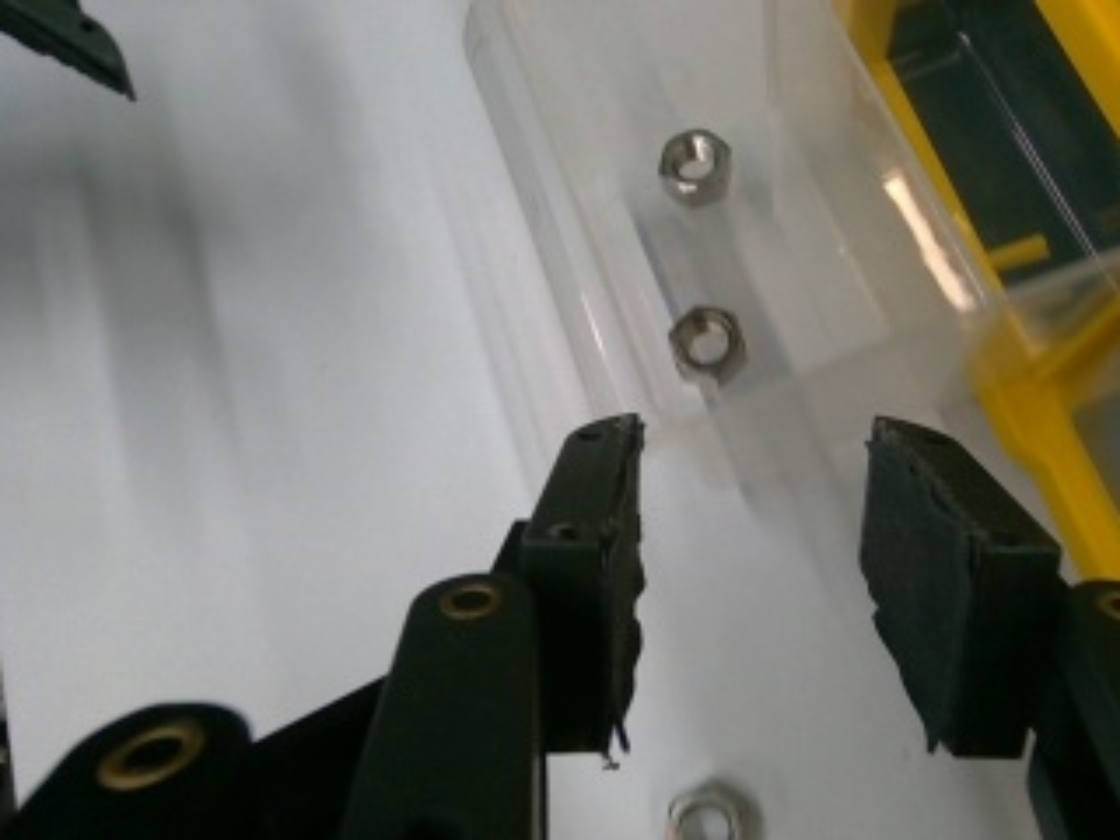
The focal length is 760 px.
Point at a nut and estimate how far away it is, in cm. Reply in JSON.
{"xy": [698, 152], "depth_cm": 23.1}
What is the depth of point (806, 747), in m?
0.215
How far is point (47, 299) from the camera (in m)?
0.287
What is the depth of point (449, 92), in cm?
29.5
